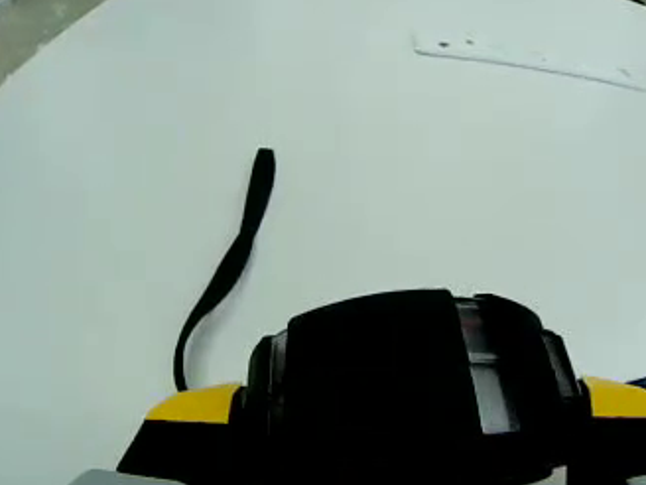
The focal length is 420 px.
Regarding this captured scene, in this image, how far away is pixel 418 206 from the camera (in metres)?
0.233

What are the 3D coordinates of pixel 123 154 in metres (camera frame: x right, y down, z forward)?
(-0.147, -0.057, 0.272)

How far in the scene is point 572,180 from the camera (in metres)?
0.247

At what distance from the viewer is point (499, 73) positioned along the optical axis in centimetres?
35.2

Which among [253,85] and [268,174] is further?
[253,85]

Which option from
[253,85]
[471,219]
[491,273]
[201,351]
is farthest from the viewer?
[253,85]

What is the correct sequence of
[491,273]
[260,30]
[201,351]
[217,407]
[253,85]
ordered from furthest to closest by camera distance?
[260,30] > [253,85] > [491,273] > [201,351] > [217,407]

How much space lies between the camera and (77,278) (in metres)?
0.205

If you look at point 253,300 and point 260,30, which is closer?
point 253,300

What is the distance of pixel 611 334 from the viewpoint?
169 mm

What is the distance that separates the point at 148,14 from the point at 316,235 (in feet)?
1.516

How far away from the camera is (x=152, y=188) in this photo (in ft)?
0.816

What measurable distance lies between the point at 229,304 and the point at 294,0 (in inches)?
17.76

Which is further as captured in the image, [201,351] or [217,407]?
[201,351]

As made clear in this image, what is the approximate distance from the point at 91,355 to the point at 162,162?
13.9cm

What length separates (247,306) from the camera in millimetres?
195

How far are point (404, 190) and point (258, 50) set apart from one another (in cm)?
23.4

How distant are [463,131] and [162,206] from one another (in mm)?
214

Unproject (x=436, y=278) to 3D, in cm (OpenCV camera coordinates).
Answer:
(5.5, 1.9, 20.0)

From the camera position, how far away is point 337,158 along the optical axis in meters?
0.262

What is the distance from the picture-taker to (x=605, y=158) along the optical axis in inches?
10.39

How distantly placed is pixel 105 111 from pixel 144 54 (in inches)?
4.38

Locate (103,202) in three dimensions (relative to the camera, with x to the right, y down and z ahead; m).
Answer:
(-0.143, -0.021, 0.242)
